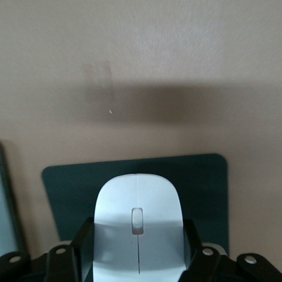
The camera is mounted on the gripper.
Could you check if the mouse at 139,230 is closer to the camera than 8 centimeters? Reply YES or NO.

NO

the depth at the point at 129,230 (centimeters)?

14.1 centimeters

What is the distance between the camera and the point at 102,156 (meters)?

0.200 meters

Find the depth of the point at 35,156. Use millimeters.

209 millimeters

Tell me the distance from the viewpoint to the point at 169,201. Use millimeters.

144 millimeters

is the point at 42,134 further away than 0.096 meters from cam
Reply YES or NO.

YES

